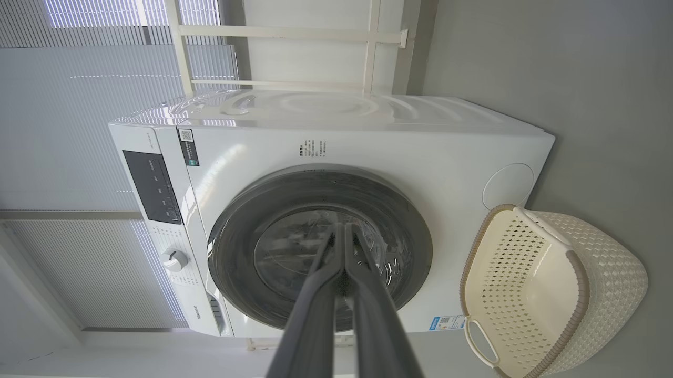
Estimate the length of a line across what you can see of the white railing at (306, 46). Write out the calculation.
Real size ≈ 86.3 cm
Endpoints: (174, 46), (405, 46)
Size in the image = 405 - 174 = 231 px
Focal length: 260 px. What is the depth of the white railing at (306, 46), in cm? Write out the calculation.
Depth = focal length · real size / size in the image = 260 · 86.3 / 231 = 97.1 cm
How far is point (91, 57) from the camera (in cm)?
99.1
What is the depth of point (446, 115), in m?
0.521
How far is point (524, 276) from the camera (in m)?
0.508
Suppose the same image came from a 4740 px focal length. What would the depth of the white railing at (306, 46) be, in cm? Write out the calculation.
Depth = focal length · real size / size in the image = 4740 · 86.3 / 231 = 1770.8 cm
